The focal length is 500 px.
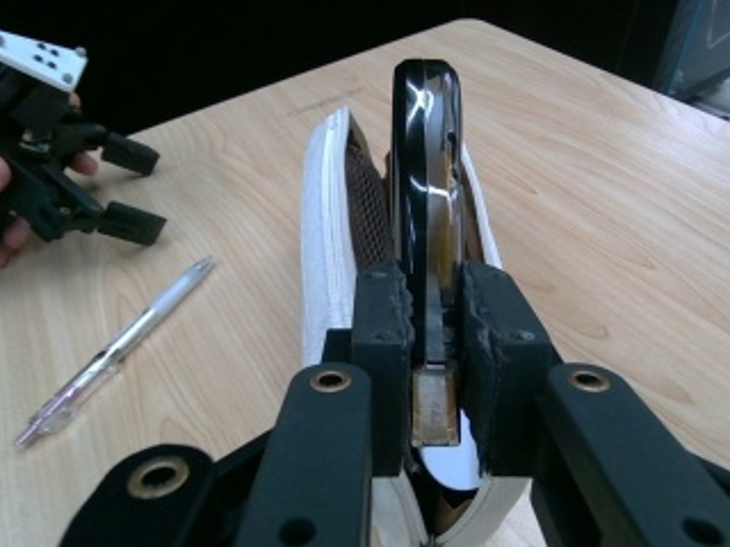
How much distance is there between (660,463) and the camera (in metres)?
0.054

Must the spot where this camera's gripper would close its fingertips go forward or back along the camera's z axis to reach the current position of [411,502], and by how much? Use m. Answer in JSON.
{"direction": "forward", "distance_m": 0.041}

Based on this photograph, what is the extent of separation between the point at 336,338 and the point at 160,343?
24.5 cm

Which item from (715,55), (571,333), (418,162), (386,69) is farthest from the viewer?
(715,55)

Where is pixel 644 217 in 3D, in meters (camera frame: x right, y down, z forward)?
(0.190, -0.038, 0.326)

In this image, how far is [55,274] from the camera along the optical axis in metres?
0.357

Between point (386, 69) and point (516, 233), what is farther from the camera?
point (386, 69)

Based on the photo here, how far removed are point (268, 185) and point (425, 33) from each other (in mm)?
308

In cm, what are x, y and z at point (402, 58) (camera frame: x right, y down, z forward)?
(4.1, -23.3, 53.3)

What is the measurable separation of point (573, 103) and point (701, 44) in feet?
4.151

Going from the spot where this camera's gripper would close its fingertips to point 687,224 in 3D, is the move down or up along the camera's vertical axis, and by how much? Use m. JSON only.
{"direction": "up", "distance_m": 0.039}

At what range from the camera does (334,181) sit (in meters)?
0.198

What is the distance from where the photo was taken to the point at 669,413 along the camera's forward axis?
0.232 metres

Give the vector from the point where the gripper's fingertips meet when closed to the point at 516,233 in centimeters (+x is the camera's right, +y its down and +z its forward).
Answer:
(8.8, -3.3, 21.8)

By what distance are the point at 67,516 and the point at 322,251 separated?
0.606 ft

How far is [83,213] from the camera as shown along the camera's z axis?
321 mm

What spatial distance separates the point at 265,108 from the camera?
48.9cm

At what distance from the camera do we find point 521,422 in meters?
0.078

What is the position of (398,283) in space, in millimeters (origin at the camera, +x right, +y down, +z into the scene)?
(7, 2, 96)

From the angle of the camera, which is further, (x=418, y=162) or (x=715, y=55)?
(x=715, y=55)

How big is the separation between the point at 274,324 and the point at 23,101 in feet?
0.670

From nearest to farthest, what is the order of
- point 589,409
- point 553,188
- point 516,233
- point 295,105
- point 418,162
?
point 589,409 → point 418,162 → point 516,233 → point 553,188 → point 295,105

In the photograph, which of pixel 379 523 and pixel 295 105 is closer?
pixel 379 523

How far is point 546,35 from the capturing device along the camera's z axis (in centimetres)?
136.2

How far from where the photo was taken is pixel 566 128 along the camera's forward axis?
408 mm

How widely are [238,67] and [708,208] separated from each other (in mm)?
805

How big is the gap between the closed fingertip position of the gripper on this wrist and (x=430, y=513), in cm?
8.8
